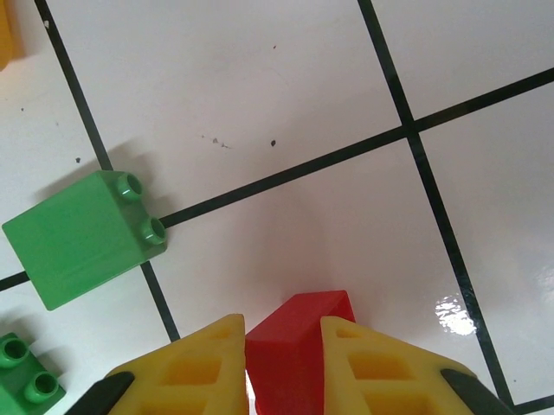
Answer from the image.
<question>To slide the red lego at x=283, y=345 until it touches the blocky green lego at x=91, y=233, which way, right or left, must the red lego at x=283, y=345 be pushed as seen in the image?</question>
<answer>left</answer>
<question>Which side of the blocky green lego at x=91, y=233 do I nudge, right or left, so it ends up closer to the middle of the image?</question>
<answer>left</answer>
